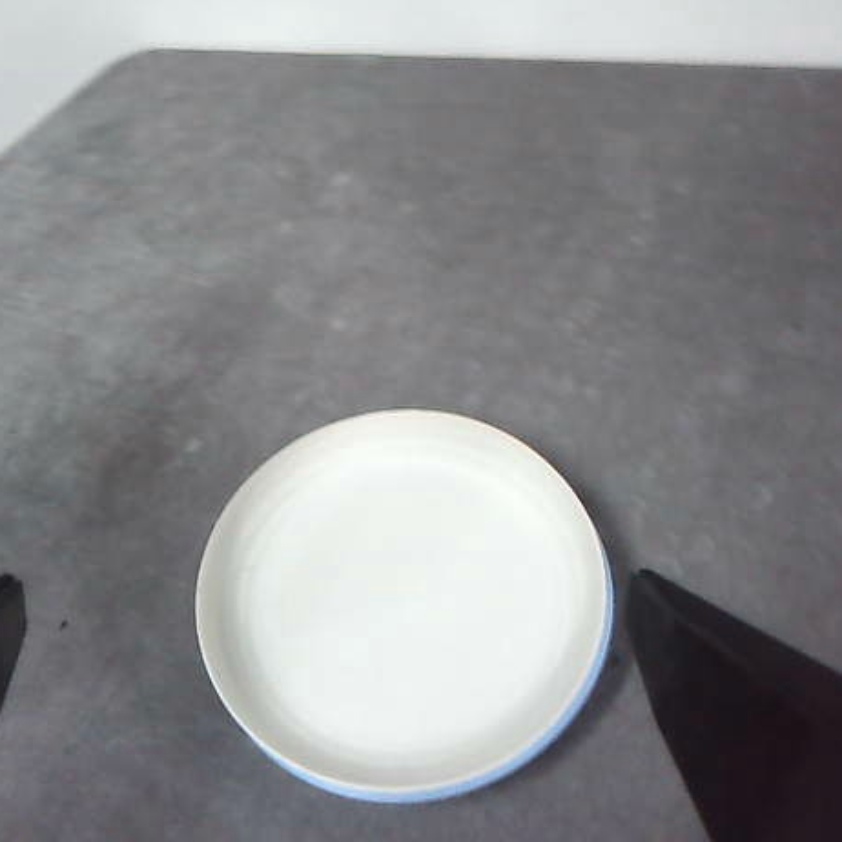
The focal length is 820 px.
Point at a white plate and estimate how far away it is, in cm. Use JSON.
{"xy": [405, 595], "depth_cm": 42.9}
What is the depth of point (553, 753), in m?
0.37
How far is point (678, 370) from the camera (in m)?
0.48
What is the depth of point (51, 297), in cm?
70.1
